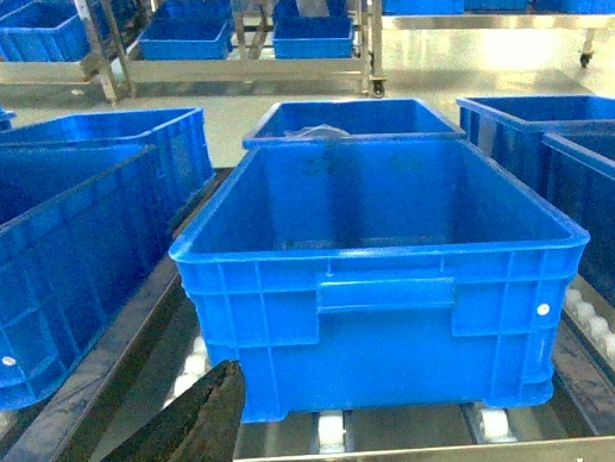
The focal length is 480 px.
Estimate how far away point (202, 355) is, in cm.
55.2
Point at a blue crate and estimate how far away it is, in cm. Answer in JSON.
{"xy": [368, 272], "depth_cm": 36.0}
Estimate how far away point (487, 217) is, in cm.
60.9
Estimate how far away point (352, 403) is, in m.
0.43
